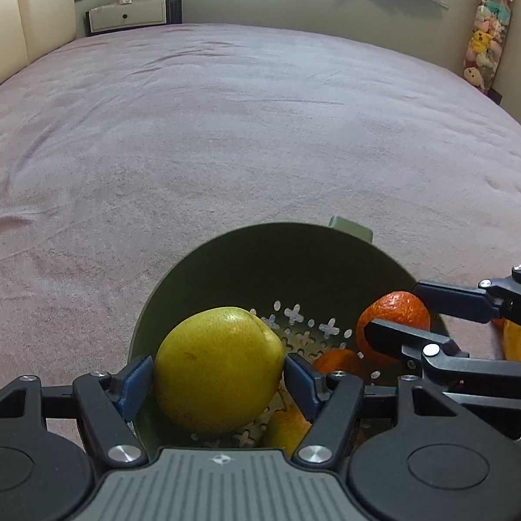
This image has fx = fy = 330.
Prompt: Using a depth slice that isolates whichever of the yellow apple and the green colander is nearer, would the slice exclude the green colander?
Response: Yes

Prompt: Viewing this photo on a small screen that starts at the top and scrolls down, which of the yellow apple or the green colander comes into view first?
Response: The green colander

Prompt: If you spun the picture half a turn, which of the green colander or the yellow apple would sit lower in the frame?
Response: The green colander

